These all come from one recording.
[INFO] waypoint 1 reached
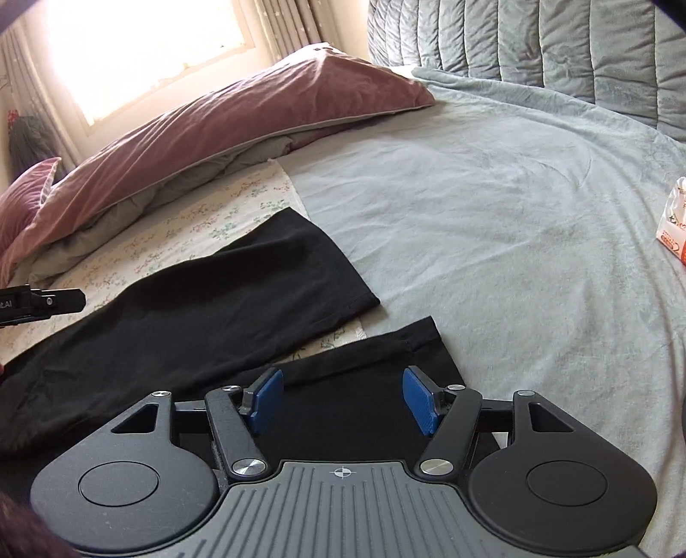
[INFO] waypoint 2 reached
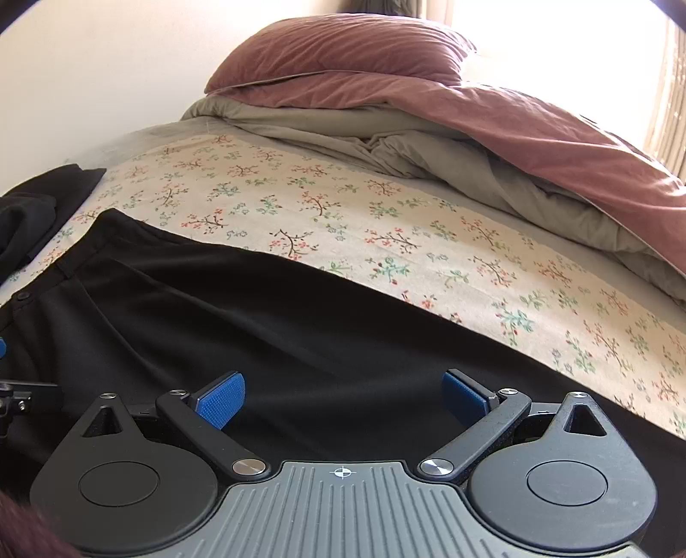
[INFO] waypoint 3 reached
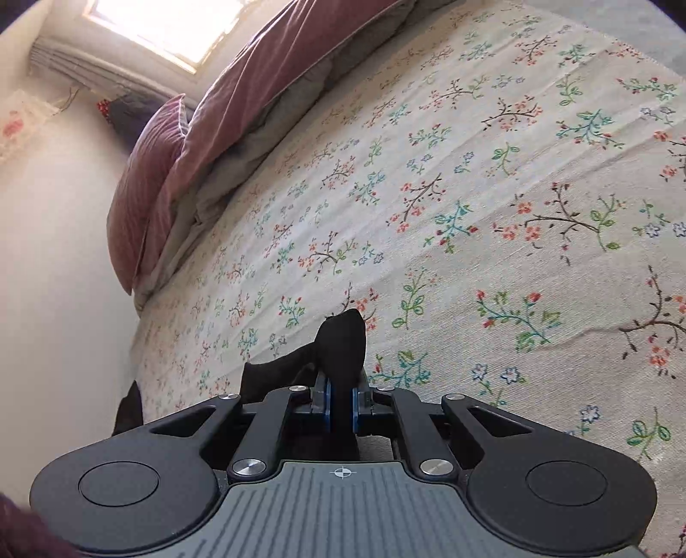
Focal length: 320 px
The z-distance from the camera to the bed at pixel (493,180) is 0.197 m.
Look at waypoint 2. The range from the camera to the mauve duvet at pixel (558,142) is 0.371 m.
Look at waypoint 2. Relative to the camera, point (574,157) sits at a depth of 0.366 m.
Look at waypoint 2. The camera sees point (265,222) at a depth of 0.341 m.
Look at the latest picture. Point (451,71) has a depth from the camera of 0.283 m.
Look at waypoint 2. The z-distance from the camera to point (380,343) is 0.221 m.
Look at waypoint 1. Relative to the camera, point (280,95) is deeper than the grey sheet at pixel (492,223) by 0.288 m.
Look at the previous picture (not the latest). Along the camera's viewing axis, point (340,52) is 0.517 m out.
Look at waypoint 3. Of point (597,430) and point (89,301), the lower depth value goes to point (597,430).
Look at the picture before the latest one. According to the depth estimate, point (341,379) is 0.192 m from the camera.
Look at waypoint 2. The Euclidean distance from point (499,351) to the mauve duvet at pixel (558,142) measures 0.380 m.
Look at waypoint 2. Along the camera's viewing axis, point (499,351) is 0.225 m out.
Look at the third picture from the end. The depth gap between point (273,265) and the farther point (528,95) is 0.160 m.
